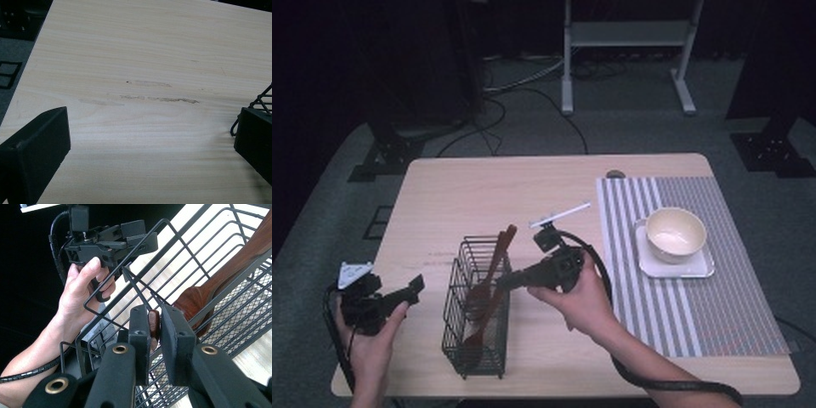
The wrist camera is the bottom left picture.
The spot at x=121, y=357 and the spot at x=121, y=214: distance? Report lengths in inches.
About 38.4 in.
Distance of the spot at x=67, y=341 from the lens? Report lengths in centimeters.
I'd estimate 32.4 cm.
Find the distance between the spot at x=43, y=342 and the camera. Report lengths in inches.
It's 12.7 in away.
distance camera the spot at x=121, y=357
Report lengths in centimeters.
Around 6.5 cm.
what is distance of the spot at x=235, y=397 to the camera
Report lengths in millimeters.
The spot at x=235, y=397 sits about 47 mm away.
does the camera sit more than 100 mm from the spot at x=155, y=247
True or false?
True
